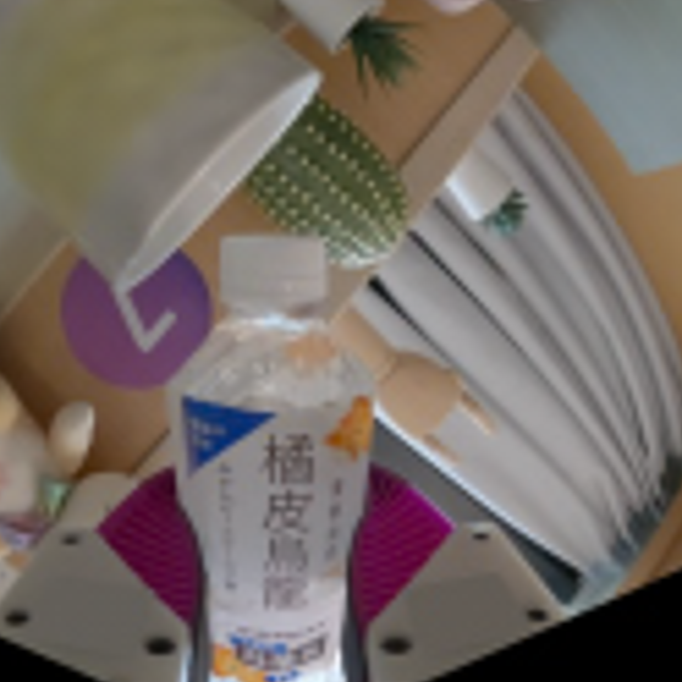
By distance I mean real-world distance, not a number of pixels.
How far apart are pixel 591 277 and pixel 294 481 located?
0.837m

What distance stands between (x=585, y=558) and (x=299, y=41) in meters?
1.414

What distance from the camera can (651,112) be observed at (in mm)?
406

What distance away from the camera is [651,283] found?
0.993 metres

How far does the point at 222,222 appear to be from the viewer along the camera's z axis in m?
0.351

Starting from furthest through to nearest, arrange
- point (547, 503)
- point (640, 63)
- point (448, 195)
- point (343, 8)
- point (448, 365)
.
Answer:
point (547, 503)
point (448, 365)
point (448, 195)
point (640, 63)
point (343, 8)

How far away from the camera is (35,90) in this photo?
86 mm

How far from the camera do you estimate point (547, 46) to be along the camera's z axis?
438mm

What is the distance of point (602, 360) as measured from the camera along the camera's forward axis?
0.892 m

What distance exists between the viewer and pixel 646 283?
97.5 centimetres

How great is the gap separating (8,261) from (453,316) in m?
0.638

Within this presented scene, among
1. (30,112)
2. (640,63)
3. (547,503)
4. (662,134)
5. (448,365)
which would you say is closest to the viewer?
(30,112)

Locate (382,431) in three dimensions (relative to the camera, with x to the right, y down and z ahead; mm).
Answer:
(88, 188, 985)

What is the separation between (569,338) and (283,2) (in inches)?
29.95

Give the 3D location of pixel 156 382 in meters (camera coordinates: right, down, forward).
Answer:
(-0.137, 0.034, 0.346)

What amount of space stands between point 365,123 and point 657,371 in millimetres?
998

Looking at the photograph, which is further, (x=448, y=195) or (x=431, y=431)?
(x=448, y=195)

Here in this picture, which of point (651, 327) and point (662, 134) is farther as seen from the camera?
point (651, 327)

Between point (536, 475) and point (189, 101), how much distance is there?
1.006 metres

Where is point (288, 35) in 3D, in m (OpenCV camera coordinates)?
(-0.038, -0.261, 0.354)

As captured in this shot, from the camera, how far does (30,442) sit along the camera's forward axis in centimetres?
25.5

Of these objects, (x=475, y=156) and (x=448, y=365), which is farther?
(x=448, y=365)

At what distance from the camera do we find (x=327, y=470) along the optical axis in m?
0.111
